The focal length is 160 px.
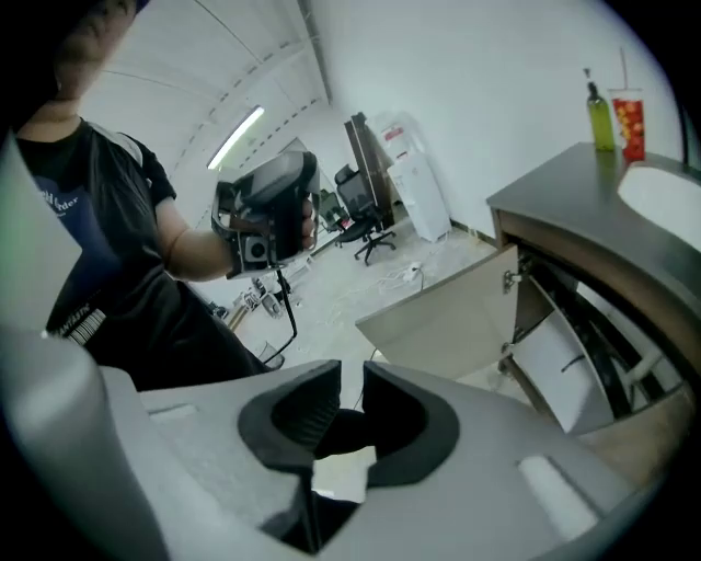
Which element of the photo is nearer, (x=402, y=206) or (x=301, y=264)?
(x=402, y=206)

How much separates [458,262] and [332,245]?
9.961ft

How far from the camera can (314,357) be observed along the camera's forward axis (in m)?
1.336

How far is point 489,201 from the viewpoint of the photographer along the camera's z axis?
0.221 m

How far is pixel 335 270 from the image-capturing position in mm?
2578

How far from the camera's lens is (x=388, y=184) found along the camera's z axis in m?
2.351

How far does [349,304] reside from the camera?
1.650m

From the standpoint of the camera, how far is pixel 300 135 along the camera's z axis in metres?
2.902

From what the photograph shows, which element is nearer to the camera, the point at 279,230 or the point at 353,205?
the point at 279,230

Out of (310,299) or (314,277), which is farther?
(314,277)

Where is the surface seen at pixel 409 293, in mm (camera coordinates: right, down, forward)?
(466, 110, 1282)

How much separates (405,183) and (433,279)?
888mm

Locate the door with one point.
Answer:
(450, 312)

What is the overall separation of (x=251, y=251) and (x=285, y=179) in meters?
0.106

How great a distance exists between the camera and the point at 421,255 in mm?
1562

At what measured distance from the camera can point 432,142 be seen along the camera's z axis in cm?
100.1

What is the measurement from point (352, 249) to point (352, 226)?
0.766 meters

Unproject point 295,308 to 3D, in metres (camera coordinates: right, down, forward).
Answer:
(-0.834, 0.431, 2.354)
